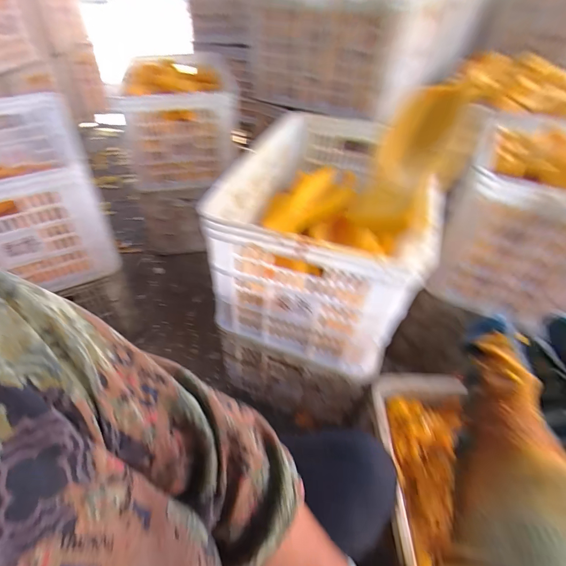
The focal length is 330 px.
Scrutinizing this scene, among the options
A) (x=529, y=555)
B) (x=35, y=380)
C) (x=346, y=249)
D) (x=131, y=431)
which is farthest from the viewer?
(x=346, y=249)

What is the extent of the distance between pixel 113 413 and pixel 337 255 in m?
0.366

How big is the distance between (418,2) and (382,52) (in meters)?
0.113

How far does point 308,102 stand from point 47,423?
1139 millimetres

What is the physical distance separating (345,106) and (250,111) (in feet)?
2.018

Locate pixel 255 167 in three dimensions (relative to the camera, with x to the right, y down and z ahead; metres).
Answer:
(-0.062, -0.234, 0.681)

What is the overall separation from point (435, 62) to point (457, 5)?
1.193 feet

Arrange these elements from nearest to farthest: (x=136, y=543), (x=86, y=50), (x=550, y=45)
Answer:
(x=136, y=543)
(x=550, y=45)
(x=86, y=50)

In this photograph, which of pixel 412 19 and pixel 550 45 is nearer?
pixel 412 19

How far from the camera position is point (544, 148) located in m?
0.671

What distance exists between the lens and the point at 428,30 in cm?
86.0

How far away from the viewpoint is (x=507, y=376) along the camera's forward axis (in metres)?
0.157

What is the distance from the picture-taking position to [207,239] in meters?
0.551

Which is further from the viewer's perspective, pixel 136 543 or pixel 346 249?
pixel 346 249

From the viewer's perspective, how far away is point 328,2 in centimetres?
83.8

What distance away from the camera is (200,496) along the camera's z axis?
0.818 ft

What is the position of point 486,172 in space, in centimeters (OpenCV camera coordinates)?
(34.2, -18.6, 61.0)

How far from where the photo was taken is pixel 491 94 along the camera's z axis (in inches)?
37.10

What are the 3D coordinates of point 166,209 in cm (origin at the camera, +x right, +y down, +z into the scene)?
(-45.1, -27.3, 121.2)

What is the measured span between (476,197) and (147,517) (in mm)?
696

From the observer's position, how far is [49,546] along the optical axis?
13.2 centimetres

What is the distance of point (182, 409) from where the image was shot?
0.242m

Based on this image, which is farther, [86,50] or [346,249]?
[86,50]
